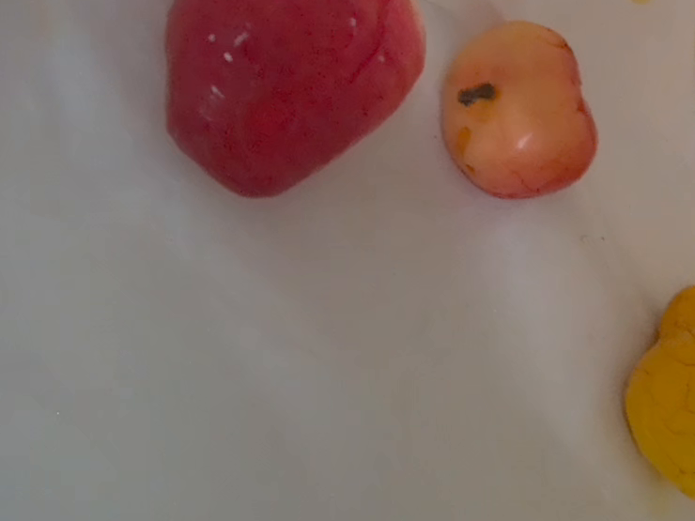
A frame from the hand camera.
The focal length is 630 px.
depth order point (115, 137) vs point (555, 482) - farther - Point (555, 482).
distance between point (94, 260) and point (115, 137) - 1 inch.
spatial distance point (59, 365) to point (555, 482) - 6 inches.
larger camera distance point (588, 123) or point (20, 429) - Point (588, 123).
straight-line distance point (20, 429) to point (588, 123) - 6 inches.
